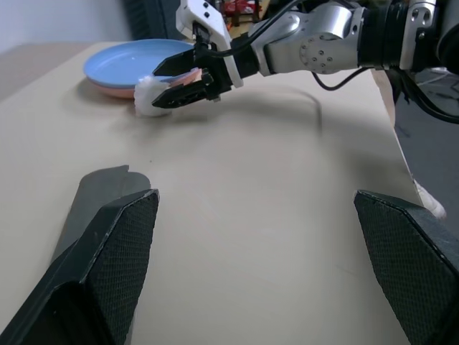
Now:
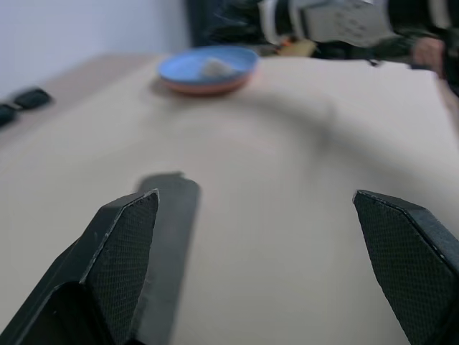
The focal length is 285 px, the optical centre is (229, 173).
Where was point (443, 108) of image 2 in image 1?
[370, 81]
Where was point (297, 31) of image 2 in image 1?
moved
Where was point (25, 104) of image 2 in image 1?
out of view
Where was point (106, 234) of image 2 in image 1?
on the gripper
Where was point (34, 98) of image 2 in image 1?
out of view
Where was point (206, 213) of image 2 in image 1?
hidden
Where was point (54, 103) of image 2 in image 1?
out of view
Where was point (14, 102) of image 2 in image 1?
out of view
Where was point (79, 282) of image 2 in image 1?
on the gripper
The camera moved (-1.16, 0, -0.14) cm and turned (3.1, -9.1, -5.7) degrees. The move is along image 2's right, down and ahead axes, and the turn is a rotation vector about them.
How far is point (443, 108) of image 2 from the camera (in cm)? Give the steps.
Same point in image 1: (370, 81)
Lens distortion: small
Corrected for the turn = (370, 81) rotated by (-3.1, 9.1, 5.7) degrees = (438, 107)
Parallax in x = 438 - 443 = -5 px, too small to triangulate
Depth ≈ 41.6 cm
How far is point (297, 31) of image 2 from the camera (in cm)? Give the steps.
Same point in image 1: it moved, so can't triangulate
Depth ≈ 33.8 cm
